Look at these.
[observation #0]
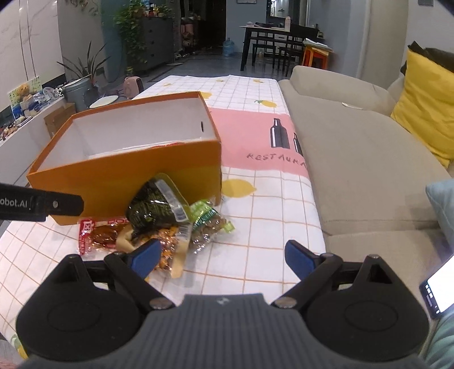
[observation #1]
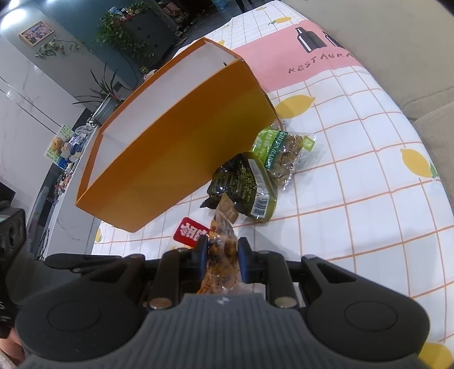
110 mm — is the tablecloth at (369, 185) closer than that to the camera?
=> No.
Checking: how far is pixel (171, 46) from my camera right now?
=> 3023 mm.
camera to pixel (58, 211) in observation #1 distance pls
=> 1190 mm.
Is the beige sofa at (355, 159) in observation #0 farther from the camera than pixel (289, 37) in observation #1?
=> Yes.
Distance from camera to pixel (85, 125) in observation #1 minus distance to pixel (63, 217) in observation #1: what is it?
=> 448 mm.
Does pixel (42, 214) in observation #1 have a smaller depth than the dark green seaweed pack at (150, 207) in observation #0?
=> No.
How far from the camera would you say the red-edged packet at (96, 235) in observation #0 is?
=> 261 mm.
